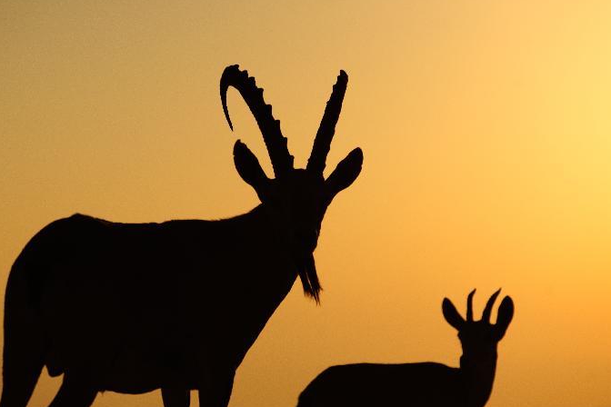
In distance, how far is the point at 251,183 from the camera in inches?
492

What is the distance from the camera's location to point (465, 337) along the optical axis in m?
20.1

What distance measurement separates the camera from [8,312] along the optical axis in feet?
36.1

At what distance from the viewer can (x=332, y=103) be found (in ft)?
44.0

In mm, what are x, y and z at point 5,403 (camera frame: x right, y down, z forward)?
(-2323, 1550, 10615)

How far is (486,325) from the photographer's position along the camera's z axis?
2019 cm

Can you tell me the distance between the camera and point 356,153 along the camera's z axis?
13194 millimetres

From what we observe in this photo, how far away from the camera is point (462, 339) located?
20.1 meters

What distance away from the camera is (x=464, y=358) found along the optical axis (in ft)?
64.2

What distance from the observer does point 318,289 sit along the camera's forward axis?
1233 cm

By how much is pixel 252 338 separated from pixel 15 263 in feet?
6.71

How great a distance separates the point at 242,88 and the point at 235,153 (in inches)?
55.4

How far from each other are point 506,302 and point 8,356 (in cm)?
1133

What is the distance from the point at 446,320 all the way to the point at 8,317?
1122 cm

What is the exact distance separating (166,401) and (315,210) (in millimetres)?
2090

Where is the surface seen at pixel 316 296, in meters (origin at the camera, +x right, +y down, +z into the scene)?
(0.10, 0.84, 12.36)

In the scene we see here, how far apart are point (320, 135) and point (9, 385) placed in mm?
3920

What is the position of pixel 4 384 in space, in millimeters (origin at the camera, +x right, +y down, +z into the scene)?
(-2344, 1411, 10677)
